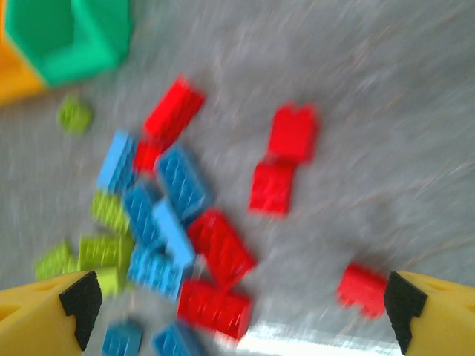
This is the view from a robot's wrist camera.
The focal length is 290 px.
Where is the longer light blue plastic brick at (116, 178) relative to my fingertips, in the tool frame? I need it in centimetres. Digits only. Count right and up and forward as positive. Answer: [-13.3, -6.5, 20.7]
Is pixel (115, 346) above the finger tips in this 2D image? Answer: No
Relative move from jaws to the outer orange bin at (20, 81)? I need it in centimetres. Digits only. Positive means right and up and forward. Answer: [-29.1, 1.8, 32.6]
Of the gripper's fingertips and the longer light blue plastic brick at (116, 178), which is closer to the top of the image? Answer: The longer light blue plastic brick at (116, 178)
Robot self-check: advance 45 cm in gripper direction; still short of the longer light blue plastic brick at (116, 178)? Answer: No
